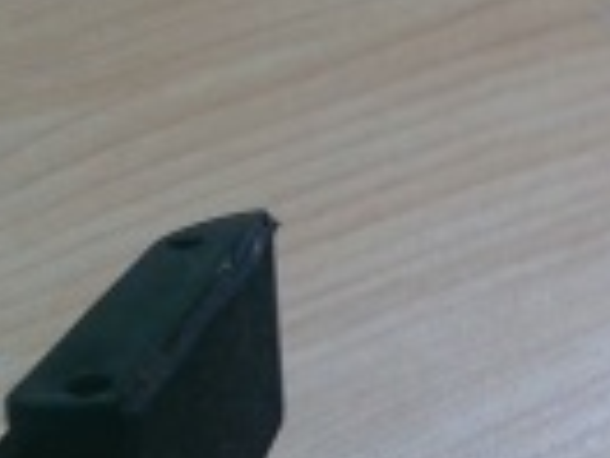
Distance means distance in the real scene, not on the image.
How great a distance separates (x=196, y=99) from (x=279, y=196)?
0.034 m

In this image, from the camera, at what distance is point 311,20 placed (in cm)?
23.2

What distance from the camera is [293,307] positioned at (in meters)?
0.177

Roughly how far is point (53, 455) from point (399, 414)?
0.096 m

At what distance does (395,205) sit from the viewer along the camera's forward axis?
0.192 metres

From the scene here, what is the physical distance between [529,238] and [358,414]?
0.049m

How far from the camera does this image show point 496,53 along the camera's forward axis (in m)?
0.222

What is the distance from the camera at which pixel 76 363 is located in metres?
0.077

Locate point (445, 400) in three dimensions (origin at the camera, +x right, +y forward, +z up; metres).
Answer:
(0.023, 0.162, -0.028)

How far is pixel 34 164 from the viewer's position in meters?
0.204

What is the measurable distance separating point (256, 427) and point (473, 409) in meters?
0.073

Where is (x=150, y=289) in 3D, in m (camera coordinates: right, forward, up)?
(-0.012, 0.088, -0.005)

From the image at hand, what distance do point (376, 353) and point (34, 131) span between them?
0.086 m

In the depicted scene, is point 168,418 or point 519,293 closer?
point 168,418

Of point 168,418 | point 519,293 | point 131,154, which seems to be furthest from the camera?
point 131,154

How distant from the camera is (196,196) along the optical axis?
0.643ft

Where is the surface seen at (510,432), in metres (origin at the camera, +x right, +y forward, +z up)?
(0.033, 0.157, -0.032)

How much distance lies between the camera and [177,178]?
0.200 m

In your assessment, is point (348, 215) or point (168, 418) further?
point (348, 215)

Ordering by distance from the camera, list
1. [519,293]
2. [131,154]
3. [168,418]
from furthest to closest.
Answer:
[131,154] → [519,293] → [168,418]

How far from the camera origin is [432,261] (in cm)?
18.2
